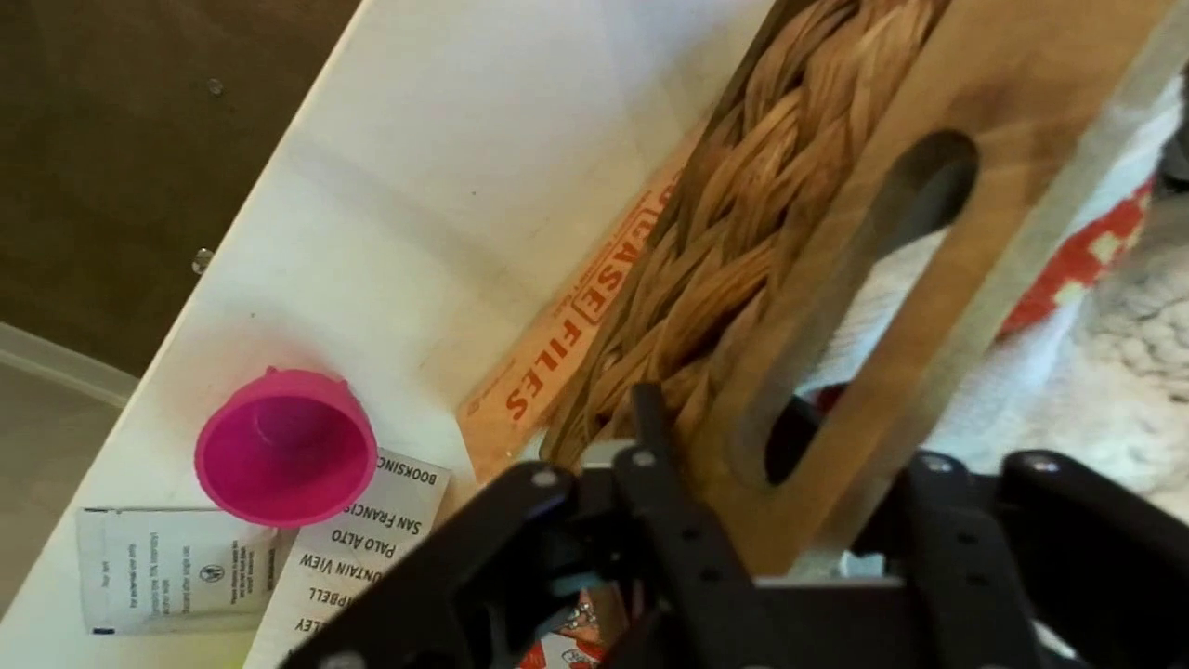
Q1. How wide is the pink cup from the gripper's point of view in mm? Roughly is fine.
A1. Somewhere near 62 millimetres.

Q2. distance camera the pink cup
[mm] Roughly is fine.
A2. It's about 272 millimetres away.

